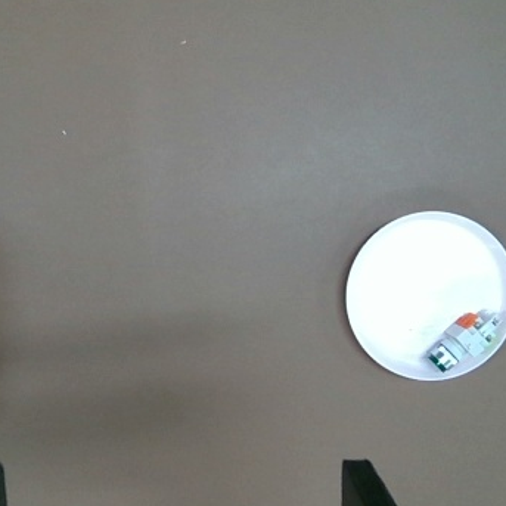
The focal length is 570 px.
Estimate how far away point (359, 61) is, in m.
0.623
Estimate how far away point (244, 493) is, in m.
0.659
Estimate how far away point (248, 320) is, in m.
0.647
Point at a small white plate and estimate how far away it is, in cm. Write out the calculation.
Location: (432, 269)
Opposite edges: (432, 211), (432, 379)
Size in the image = 379 - 211 = 168 px
Actual size ≈ 18.5 cm
Distance = focal length · actual size / size in the image = 570 · 18.5 / 168 = 62.8 cm
